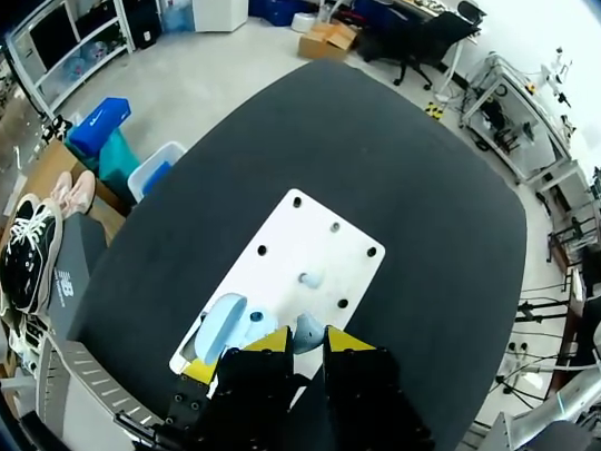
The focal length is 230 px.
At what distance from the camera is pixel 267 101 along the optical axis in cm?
39.4

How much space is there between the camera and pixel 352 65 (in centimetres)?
169.5

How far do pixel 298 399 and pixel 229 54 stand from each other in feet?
7.450

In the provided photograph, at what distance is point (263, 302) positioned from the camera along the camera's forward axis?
0.890 feet

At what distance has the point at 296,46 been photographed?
171.7cm

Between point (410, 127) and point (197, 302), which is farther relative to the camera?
point (410, 127)

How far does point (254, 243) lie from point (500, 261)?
475mm

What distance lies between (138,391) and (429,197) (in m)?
0.560

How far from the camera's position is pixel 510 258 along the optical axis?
35.7 centimetres

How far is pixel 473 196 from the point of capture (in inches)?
15.33

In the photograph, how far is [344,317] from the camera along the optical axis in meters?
0.276

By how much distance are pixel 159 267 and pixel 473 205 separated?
0.560m

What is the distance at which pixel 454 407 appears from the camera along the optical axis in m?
0.245

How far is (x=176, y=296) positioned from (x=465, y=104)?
8.946 feet

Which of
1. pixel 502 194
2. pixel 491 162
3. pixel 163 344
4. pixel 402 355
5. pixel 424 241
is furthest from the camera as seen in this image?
pixel 491 162

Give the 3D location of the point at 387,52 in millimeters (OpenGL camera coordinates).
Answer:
(760, 1574, -1588)

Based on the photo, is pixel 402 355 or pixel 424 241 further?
pixel 424 241

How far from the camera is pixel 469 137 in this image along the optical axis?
159.8 centimetres

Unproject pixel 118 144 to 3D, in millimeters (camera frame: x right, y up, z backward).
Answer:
(-883, 409, -838)

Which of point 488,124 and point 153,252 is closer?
point 153,252

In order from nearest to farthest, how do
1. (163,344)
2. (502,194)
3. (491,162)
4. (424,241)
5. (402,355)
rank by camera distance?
(163,344), (402,355), (424,241), (502,194), (491,162)

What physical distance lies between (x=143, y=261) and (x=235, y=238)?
142mm

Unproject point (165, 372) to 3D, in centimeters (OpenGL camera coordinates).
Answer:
(-18.3, -19.1, -22.9)
